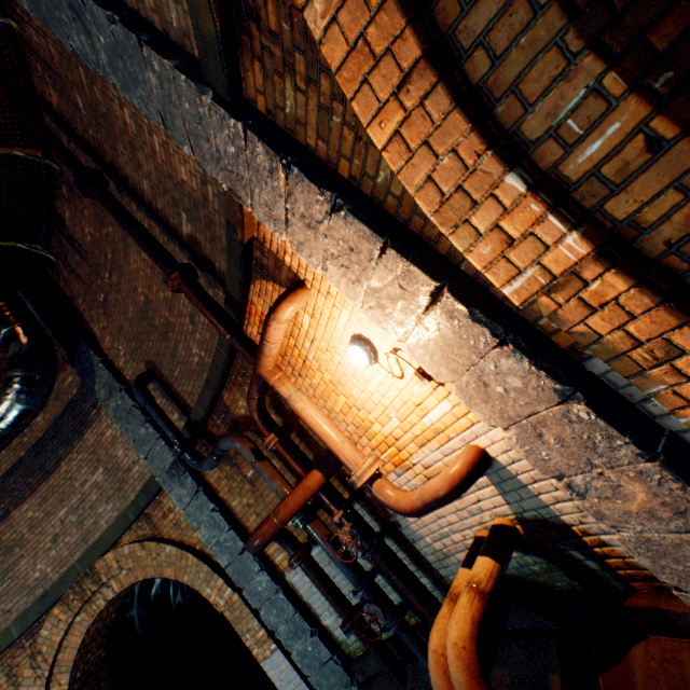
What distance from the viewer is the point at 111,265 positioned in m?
5.89

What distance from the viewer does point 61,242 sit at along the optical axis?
21.6ft

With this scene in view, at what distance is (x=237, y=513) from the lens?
5562mm

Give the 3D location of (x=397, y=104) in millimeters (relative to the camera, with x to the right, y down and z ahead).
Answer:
(200, -920, 1317)

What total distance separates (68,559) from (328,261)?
7.99m

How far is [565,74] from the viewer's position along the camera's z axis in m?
1.02

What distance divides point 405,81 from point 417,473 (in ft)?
10.1

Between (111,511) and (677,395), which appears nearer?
(677,395)

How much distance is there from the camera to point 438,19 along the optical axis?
3.78ft

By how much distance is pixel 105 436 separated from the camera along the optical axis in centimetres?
664

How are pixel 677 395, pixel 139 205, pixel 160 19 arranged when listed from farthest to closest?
pixel 139 205 → pixel 160 19 → pixel 677 395

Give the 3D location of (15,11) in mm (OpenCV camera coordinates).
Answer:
(-4110, -4163, 4305)

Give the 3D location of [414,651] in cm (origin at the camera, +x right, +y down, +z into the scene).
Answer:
(79, 348, 391)

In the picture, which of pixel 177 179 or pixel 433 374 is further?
pixel 177 179

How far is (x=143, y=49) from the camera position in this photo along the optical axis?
238 cm

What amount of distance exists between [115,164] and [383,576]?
638 centimetres

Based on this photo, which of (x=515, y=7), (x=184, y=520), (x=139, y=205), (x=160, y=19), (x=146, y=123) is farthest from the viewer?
(x=184, y=520)

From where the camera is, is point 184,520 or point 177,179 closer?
point 177,179

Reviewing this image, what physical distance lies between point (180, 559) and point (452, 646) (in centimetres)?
535

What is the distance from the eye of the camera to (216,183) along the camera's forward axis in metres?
3.21

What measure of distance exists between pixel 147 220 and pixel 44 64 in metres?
2.36

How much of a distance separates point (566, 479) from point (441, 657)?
5.11 feet

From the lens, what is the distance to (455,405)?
256 centimetres
